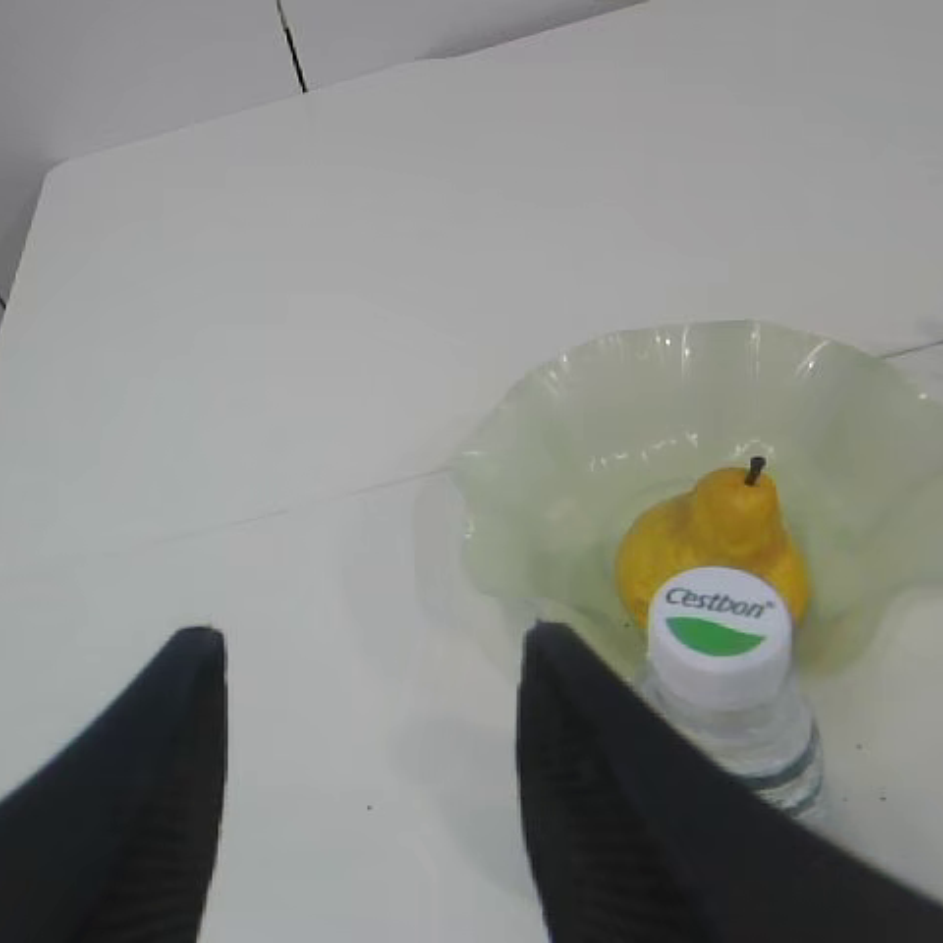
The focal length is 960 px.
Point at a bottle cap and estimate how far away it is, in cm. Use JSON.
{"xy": [720, 627], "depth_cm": 22.7}
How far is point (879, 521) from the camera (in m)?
0.425
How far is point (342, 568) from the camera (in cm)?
50.8
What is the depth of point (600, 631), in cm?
43.3
